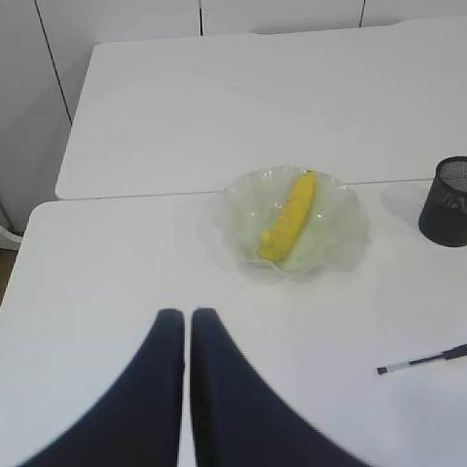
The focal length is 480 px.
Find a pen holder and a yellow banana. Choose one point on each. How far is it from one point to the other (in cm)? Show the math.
Pen holder: pixel (452, 216), depth ≈ 66.0 cm
Yellow banana: pixel (279, 237), depth ≈ 67.1 cm
Gap in the image plane ≈ 23.5 cm
Depth gap = 67.1 - 66.0 = 1.1 cm
Total distance = √(gap in the image plane² + depth gap²) = √(23.5² + 1.1²) = 23.5 cm
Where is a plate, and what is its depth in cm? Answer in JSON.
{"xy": [334, 238], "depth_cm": 71.4}
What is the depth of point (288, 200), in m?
0.728
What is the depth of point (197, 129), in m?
0.951
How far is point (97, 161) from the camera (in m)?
0.905
